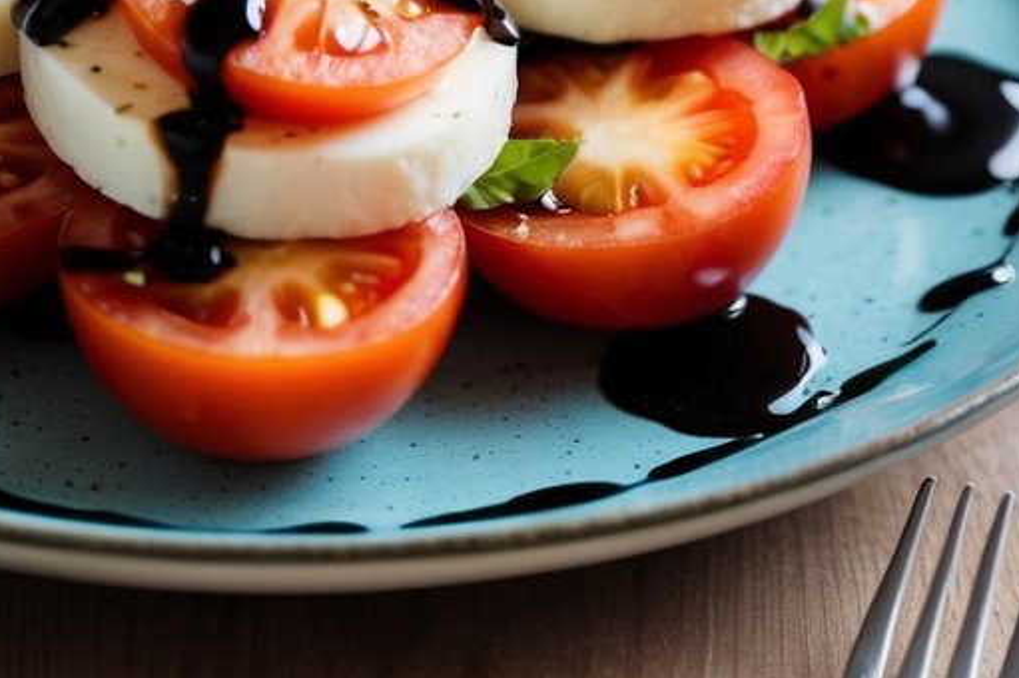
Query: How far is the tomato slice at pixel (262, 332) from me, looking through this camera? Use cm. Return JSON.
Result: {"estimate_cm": 48.4}
